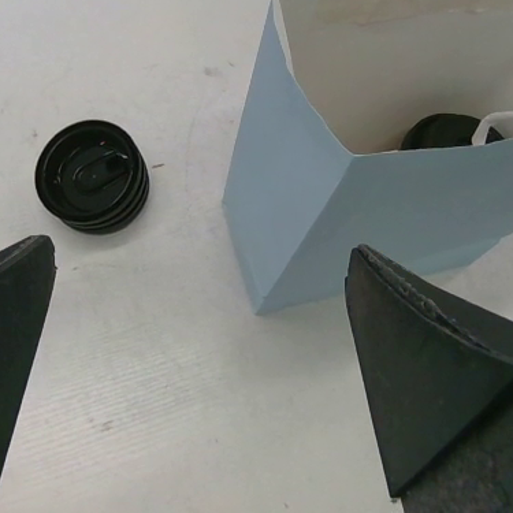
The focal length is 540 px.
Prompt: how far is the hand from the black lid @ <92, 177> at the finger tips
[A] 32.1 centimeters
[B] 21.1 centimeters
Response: [A]

